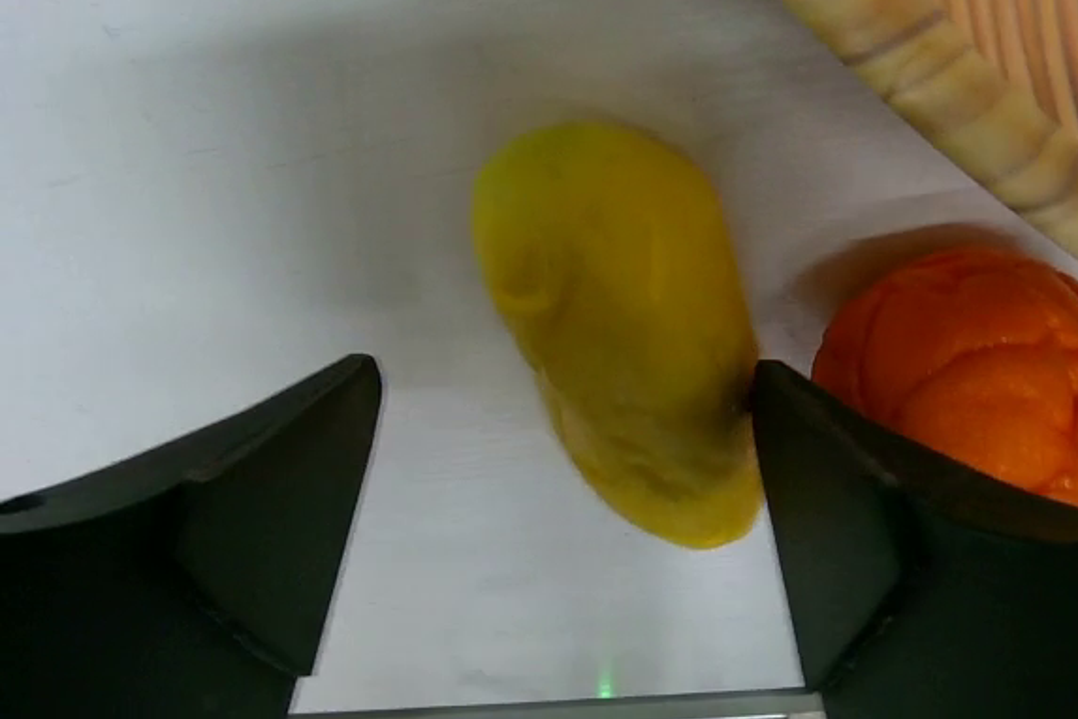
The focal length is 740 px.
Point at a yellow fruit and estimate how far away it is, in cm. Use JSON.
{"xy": [612, 322], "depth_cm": 12.8}
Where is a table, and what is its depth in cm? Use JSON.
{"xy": [226, 115], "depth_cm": 14.1}
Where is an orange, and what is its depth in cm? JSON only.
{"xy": [998, 388], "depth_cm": 12.6}
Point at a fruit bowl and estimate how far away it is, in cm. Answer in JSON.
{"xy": [941, 78], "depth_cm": 9.1}
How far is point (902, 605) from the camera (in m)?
0.073
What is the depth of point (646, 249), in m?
0.126
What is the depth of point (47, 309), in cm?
17.8
